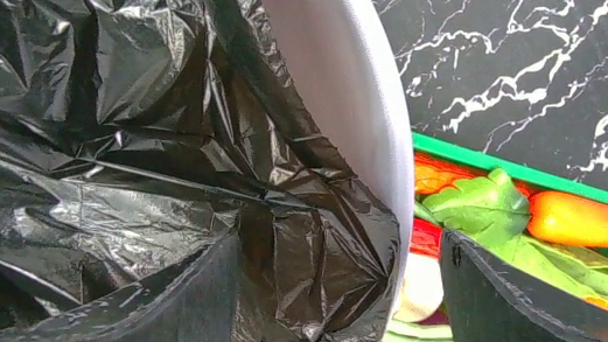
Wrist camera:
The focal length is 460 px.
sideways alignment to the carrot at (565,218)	Right 19 cm.
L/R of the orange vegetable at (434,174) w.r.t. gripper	Right.
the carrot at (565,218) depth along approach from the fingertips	15 cm.
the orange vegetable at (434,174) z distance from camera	38 cm.
